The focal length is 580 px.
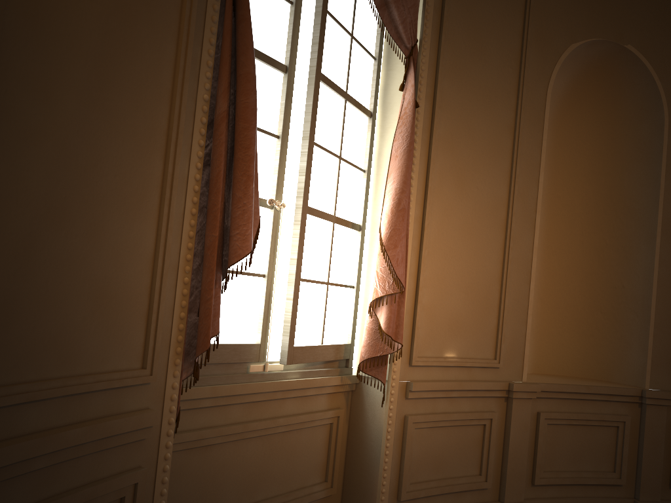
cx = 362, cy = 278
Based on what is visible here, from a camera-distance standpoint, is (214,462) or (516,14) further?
(516,14)

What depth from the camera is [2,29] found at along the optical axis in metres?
1.25

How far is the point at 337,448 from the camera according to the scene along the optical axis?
10.0 ft

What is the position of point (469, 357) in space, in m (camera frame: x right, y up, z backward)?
(0.62, -0.46, -3.36)

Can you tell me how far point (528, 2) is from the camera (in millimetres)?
3534

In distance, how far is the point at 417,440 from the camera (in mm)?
3143

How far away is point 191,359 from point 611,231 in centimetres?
321

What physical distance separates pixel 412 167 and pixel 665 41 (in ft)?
7.30

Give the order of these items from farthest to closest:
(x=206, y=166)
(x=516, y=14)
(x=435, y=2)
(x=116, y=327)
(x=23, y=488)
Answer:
1. (x=516, y=14)
2. (x=435, y=2)
3. (x=206, y=166)
4. (x=116, y=327)
5. (x=23, y=488)

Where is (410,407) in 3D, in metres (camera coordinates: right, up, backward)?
(0.26, -0.69, -3.10)

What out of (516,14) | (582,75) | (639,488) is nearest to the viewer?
(516,14)

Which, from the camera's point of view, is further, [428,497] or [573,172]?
[573,172]

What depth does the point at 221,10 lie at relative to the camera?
6.76 feet

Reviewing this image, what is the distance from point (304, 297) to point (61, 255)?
132 cm

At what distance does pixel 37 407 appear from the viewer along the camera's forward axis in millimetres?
1437

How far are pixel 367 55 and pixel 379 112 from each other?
305 millimetres

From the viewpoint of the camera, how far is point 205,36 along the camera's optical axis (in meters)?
1.94

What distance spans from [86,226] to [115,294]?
0.22 meters

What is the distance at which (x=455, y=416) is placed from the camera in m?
3.27

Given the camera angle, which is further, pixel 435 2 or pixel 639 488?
pixel 639 488

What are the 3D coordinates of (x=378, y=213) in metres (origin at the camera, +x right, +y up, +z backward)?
(0.09, 0.36, -3.17)

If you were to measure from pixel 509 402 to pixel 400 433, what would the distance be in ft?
2.66

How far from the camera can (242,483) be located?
2567mm
